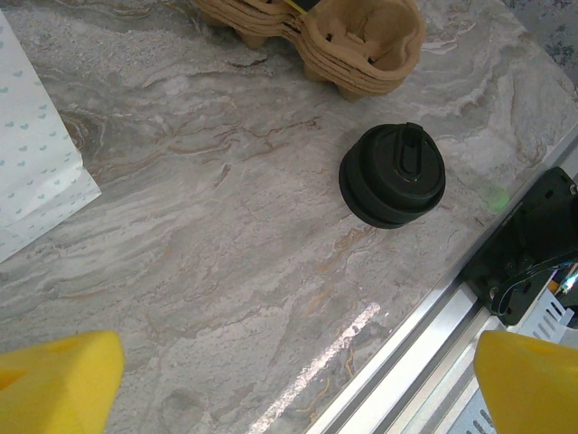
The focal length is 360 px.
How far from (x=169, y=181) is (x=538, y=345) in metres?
0.266

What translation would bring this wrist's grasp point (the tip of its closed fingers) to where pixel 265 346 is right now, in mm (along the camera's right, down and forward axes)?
(-23, 64, 180)

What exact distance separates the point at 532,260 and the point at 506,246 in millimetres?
29

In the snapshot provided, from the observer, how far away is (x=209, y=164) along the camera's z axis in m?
0.300

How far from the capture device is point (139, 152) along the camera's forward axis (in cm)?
28.6

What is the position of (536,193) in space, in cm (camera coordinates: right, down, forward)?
(26.8, -2.7, 38.7)

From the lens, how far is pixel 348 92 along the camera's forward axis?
34.7cm

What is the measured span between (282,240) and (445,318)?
0.167m

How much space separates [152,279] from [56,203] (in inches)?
3.22

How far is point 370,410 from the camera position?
282 millimetres

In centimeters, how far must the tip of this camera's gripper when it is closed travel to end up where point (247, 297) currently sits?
19.2

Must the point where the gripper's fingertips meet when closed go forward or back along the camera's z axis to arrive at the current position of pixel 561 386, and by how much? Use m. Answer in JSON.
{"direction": "back", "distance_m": 0.029}

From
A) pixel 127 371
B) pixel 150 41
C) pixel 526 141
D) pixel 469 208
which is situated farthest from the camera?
pixel 526 141

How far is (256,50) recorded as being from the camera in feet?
1.130

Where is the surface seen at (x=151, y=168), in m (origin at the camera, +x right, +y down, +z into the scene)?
(-0.115, -0.040, 0.286)

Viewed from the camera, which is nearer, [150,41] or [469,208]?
[150,41]

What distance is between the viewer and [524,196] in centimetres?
38.7

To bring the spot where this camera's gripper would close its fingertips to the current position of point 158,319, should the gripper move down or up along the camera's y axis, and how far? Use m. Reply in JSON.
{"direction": "down", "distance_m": 0.039}

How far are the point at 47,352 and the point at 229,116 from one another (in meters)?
0.269

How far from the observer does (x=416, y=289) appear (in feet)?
1.057

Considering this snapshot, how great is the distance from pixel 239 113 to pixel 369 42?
5.91 inches

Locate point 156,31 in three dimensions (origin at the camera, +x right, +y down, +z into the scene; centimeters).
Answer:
(-12.5, -17.0, 32.0)

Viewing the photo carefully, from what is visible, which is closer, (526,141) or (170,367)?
(170,367)

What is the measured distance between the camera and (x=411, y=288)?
12.64 inches

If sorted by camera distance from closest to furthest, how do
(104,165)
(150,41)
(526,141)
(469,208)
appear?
(104,165), (150,41), (469,208), (526,141)

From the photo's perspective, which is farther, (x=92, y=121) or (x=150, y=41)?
(x=150, y=41)

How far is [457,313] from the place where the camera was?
0.328 metres
